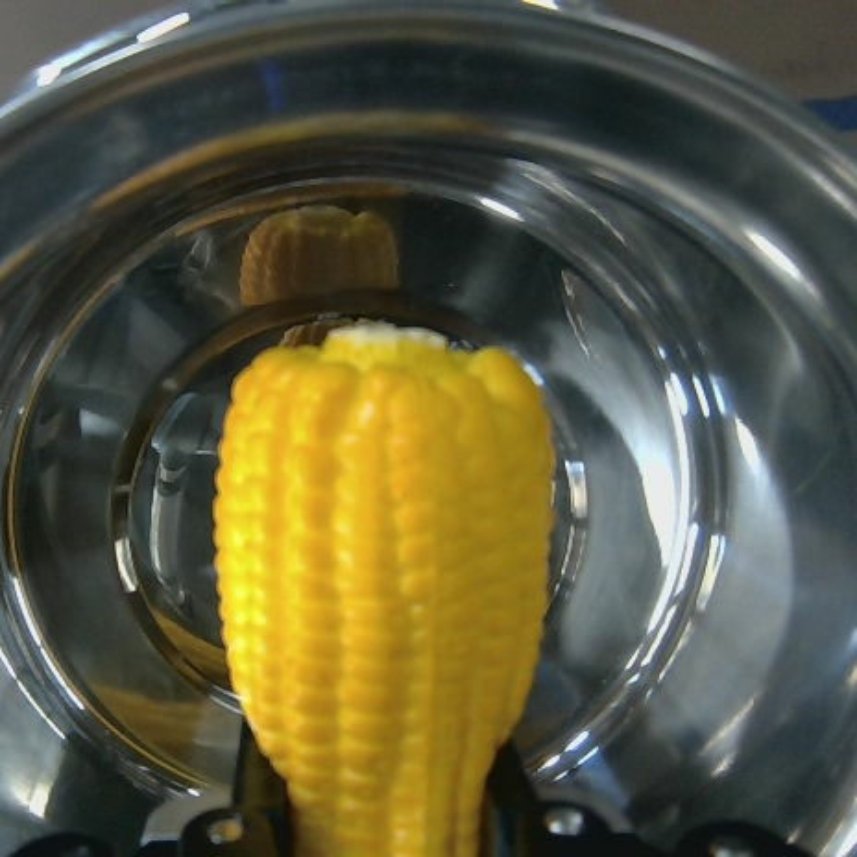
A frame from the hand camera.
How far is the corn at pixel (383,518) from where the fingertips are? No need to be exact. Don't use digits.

Seven centimetres.

